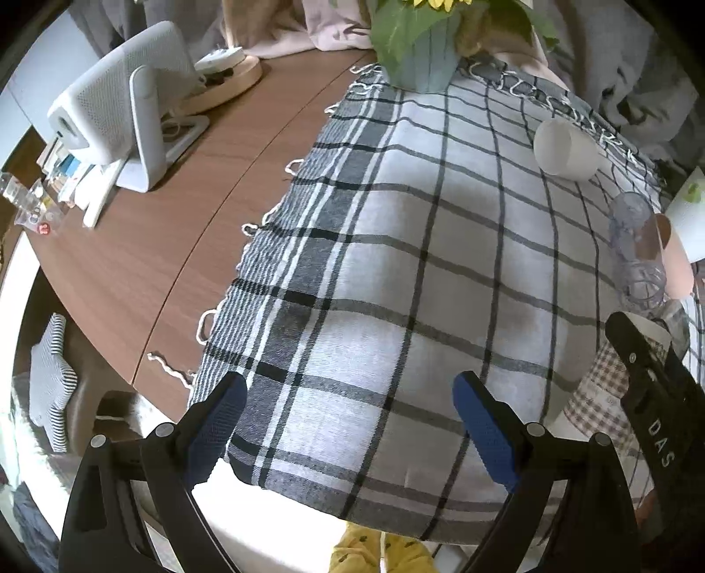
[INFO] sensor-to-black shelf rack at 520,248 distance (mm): black shelf rack not found
[INFO] the point at 208,135 z-depth (mm): 229
